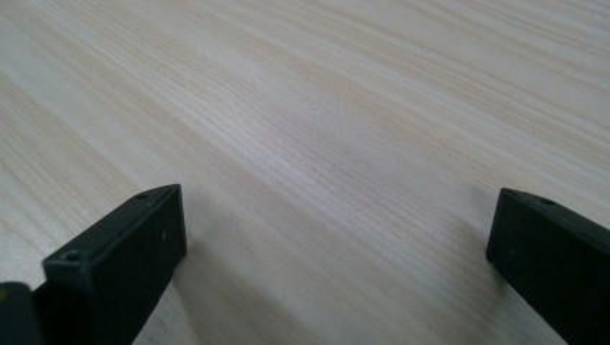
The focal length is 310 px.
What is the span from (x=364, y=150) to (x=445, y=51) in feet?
0.211

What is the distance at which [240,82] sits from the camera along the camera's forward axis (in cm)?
12.8

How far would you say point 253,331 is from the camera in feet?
0.286

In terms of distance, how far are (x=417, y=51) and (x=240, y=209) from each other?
102 mm

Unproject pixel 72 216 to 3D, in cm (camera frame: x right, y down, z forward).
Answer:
(-7.6, 1.5, 10.2)

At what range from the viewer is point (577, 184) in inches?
4.23

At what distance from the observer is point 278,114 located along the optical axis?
0.121m

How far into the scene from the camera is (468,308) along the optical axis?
0.295 feet

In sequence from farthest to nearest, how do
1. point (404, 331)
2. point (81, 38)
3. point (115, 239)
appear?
point (81, 38), point (404, 331), point (115, 239)

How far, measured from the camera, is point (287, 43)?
138 millimetres

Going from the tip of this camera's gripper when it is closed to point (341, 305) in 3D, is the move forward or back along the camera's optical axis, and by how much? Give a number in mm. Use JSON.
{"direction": "back", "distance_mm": 22}

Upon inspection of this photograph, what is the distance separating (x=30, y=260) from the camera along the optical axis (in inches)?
3.77

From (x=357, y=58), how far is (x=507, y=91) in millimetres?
62

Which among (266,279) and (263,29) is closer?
(266,279)

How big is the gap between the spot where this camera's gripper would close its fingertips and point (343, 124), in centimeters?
2.6

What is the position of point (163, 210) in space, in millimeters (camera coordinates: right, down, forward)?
(-31, 9, 69)

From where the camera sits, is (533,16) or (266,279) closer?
(266,279)

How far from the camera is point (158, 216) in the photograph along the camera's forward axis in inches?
2.67

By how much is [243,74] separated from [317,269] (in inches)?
3.30

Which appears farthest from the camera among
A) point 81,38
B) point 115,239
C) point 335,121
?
point 81,38

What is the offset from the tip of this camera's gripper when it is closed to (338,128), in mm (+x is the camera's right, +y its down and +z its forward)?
(4, -23, 5)

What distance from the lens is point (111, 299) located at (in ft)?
0.174

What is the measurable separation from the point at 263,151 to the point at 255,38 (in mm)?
60

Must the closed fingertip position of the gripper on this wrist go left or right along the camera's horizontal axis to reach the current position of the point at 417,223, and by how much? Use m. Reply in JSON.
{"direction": "right", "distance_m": 0.028}

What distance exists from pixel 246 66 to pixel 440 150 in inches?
3.33

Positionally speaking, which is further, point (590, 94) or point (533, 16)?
point (533, 16)

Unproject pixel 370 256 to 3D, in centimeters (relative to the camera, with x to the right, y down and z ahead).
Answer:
(2.0, 2.6, 9.7)
